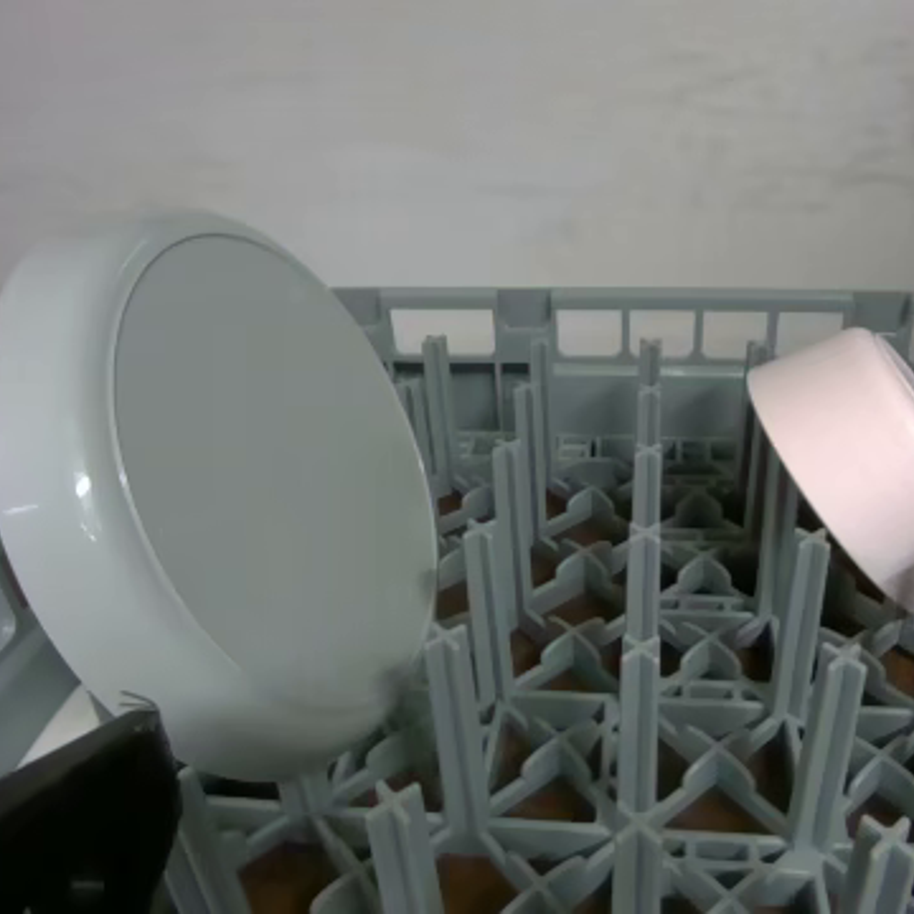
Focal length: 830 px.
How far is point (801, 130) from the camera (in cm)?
53.7
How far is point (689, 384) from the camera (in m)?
0.47
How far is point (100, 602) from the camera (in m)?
0.18
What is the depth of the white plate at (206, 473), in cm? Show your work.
Actual span ≈ 15.4 cm
Opposite edges: (120, 226), (300, 766)
Span in the image = √((300 - 120)² + (766 - 226)²) = 569 px
Distance from the camera = focal length · actual span / span in the image = 830 · 15.4 / 569 = 22.5 cm
